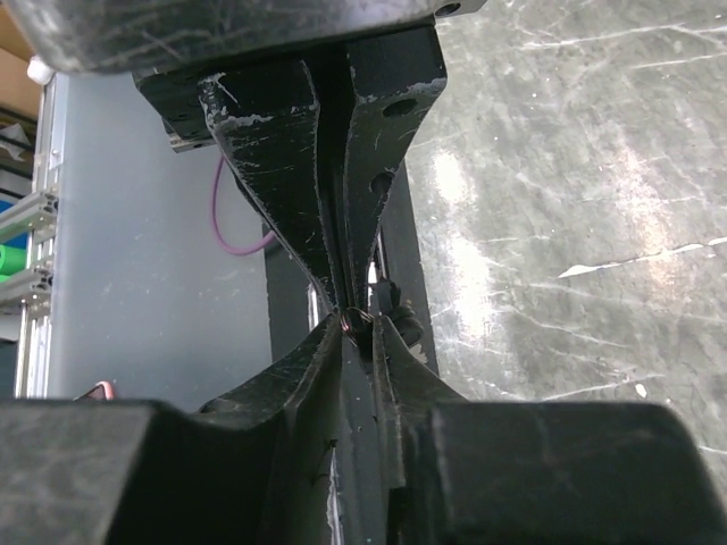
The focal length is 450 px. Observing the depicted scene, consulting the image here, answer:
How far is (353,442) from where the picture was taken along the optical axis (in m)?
0.368

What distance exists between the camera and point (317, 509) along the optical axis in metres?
0.095

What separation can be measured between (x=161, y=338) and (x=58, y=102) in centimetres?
50.7

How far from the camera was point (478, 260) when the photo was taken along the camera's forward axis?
0.353 m

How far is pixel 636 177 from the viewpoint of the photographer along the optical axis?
31.1 cm

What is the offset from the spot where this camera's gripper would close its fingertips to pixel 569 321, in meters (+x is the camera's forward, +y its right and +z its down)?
(0.164, 0.145, 0.018)

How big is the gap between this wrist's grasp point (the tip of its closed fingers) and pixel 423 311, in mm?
223

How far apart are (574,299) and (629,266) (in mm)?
42

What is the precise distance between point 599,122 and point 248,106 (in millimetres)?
323

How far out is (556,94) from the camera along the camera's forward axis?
0.350 meters

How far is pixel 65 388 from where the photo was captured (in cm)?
56.6

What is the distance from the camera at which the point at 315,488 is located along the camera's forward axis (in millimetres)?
91

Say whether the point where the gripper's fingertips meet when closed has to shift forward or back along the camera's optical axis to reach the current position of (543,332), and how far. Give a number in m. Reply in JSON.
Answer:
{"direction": "forward", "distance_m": 0.171}

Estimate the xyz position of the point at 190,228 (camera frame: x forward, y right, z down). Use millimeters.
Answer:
(512, -208, -48)

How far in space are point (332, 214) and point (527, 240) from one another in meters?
0.242

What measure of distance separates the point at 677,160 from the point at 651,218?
0.143 feet

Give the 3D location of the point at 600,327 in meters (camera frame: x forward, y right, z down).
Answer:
(0.304, 0.156, 0.039)

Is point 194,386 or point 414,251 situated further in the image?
point 194,386

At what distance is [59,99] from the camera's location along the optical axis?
28.68 inches

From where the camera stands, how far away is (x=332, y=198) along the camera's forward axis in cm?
12.9

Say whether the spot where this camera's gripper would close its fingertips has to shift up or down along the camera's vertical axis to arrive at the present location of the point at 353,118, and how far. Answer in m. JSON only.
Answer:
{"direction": "up", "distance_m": 0.051}

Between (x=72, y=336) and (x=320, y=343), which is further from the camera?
(x=72, y=336)

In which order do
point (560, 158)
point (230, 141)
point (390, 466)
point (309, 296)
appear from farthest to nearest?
point (309, 296), point (560, 158), point (230, 141), point (390, 466)

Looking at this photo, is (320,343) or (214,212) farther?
(214,212)

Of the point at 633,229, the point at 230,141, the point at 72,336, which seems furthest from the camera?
the point at 72,336

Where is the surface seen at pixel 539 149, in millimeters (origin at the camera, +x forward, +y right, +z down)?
(348, 131, -95)

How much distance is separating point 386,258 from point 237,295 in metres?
0.167
